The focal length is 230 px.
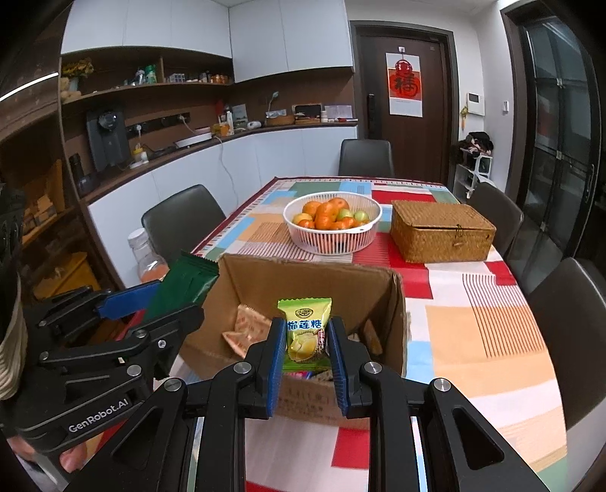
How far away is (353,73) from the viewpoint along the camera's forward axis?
4.976 feet

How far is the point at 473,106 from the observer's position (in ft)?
4.47

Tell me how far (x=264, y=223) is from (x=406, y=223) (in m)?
0.44

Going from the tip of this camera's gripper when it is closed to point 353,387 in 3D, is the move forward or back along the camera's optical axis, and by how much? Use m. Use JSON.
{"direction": "back", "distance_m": 0.060}

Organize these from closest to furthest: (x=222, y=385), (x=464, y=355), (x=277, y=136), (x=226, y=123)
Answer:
(x=222, y=385) → (x=464, y=355) → (x=226, y=123) → (x=277, y=136)

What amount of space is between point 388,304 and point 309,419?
17.3 cm

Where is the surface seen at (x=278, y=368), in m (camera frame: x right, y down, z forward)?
(-0.010, 0.039, 0.080)

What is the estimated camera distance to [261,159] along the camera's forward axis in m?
1.93

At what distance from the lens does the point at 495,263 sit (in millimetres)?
452

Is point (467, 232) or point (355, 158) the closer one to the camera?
point (467, 232)

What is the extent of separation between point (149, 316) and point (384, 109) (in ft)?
7.92

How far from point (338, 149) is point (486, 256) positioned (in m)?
1.58

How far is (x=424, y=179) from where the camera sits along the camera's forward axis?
2140mm

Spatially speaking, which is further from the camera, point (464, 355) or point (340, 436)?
point (464, 355)

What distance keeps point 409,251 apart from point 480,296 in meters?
0.19

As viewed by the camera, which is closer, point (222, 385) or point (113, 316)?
point (222, 385)

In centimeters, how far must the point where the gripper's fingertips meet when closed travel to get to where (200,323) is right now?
7.0

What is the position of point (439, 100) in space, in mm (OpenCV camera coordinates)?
(1299, -1561, 1592)

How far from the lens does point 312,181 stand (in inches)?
42.45

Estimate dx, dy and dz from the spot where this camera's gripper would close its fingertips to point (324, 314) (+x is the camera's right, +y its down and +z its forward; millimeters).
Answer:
(8, -10, -16)

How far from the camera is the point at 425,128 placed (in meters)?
1.81

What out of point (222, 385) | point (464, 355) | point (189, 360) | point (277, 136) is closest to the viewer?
point (222, 385)

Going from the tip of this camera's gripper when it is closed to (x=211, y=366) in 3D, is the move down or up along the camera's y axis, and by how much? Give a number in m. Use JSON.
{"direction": "down", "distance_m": 0.065}

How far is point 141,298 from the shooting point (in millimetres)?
142

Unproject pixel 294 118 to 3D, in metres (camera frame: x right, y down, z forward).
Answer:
(-0.104, -1.253, 1.785)

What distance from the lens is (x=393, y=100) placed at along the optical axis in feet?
5.70

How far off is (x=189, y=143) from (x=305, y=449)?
1.53 m
